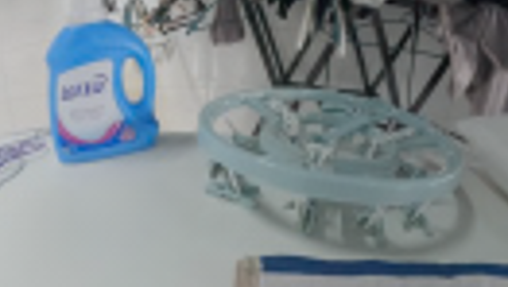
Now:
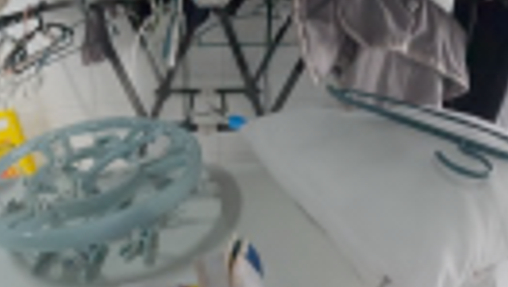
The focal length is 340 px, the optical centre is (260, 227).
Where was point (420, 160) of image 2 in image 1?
out of view
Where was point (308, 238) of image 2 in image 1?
out of view
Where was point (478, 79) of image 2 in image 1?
out of view
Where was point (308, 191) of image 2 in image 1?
out of view
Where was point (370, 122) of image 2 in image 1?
out of view
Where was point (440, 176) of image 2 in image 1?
out of view
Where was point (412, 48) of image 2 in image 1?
out of view
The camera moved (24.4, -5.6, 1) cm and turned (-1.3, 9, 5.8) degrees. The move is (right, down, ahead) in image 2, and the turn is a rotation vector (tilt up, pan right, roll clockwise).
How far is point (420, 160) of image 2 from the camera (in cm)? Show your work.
Match in image 1: out of view, so can't triangulate
Depth by eye ≈ 29.6 cm
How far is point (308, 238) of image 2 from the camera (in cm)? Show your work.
Match in image 1: out of view, so can't triangulate
Depth by eye ≈ 40.3 cm
